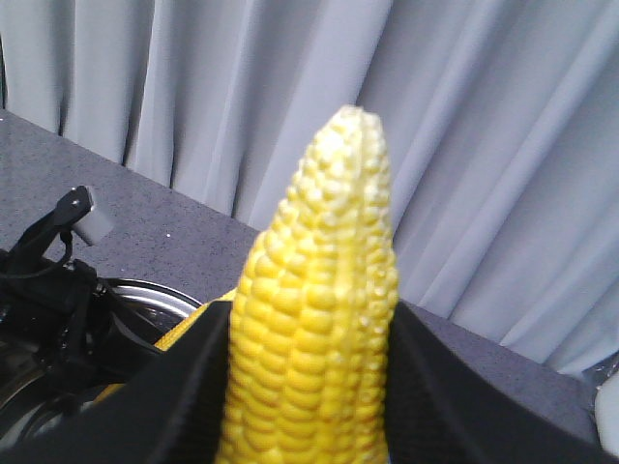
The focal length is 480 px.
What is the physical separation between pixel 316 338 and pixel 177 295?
0.398 m

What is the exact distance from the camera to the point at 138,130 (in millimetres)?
779

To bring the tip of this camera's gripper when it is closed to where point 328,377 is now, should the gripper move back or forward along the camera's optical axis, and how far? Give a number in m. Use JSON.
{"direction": "back", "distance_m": 0.025}

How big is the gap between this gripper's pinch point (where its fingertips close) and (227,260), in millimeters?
609

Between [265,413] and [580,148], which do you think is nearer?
[265,413]

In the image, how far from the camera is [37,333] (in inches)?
13.09

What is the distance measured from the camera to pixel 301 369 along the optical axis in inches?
3.70

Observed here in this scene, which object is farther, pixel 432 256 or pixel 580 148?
pixel 432 256

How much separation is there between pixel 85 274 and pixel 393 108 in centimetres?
43.1

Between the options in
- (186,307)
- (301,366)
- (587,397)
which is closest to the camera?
(301,366)

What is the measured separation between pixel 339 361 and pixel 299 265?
0.80 inches

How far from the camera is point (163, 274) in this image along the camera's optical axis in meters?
0.663

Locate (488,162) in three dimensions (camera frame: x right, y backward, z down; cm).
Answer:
(23.7, -61.8, -7.7)

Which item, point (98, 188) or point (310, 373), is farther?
point (98, 188)

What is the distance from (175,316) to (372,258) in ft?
1.290

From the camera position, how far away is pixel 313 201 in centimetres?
9.6

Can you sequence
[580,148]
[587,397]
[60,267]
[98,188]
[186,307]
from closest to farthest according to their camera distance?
1. [60,267]
2. [186,307]
3. [580,148]
4. [587,397]
5. [98,188]

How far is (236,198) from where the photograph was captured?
79.0cm

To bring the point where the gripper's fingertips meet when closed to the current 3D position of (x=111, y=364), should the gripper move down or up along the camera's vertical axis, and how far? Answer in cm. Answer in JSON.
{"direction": "down", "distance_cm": 7.2}

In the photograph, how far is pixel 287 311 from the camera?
94 mm

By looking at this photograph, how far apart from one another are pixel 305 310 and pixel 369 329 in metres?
0.015

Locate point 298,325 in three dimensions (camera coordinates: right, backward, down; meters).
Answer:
(-0.001, -0.094, 0.020)

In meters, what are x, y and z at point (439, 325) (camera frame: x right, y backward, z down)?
(0.205, -0.734, 0.158)

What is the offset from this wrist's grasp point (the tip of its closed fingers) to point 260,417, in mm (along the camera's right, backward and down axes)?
(-9, 22, 10)

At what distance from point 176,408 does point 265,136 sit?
0.668m

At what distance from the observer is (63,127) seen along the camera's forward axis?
853 mm

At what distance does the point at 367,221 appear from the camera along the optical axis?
0.097 meters
